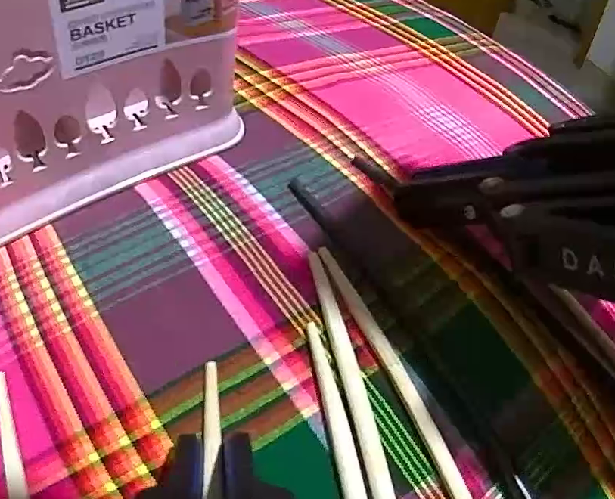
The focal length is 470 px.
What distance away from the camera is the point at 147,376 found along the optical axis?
0.128 m

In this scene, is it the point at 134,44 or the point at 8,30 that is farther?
the point at 134,44

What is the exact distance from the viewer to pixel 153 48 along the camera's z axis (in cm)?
14.8

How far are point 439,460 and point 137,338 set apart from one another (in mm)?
101

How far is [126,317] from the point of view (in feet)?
0.456

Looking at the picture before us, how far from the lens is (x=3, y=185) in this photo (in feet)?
0.466

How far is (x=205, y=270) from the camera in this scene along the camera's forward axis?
6.12 inches

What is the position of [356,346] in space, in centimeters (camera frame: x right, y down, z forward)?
(1.6, 3.1, 14.7)

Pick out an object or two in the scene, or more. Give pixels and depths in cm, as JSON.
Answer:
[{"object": "pink basket", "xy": [36, 60], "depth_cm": 12.1}, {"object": "pale chopstick", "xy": [212, 407], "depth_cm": 12.5}]

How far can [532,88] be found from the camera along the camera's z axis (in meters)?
0.302

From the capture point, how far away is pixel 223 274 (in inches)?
6.13

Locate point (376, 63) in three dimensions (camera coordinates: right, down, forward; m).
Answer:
(0.047, -0.118, 0.276)

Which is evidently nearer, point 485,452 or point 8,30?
point 8,30

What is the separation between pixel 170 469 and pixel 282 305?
7.0cm

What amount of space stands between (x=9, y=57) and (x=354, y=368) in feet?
0.473

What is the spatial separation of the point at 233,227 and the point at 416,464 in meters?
0.103

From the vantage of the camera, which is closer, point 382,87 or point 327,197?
point 327,197

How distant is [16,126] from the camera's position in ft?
0.432
